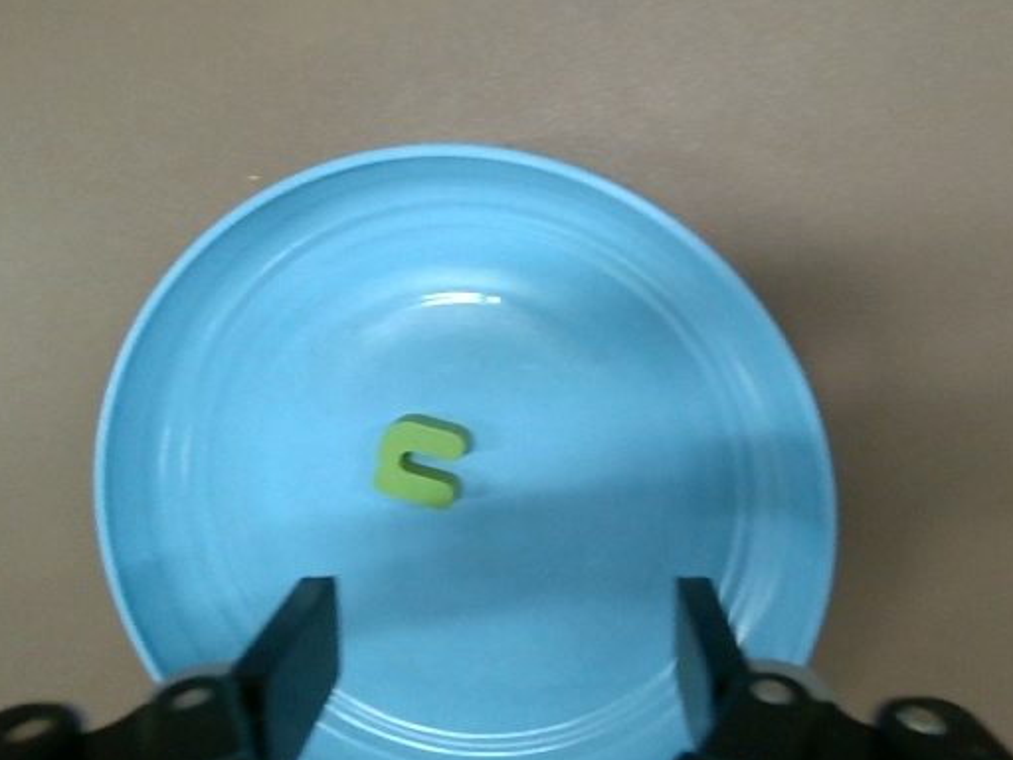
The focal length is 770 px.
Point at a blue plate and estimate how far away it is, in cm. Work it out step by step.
Pixel: (606, 349)
Edges: (95, 464), (831, 464)
Apparent size = 831 - 95 = 736 px
Physical size: about 19.2 cm
Depth = focal length * physical size / apparent size = 770 * 19.2 / 736 = 20.1 cm
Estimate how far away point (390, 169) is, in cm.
19.0
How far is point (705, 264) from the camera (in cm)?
18.3
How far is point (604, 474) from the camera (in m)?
0.210
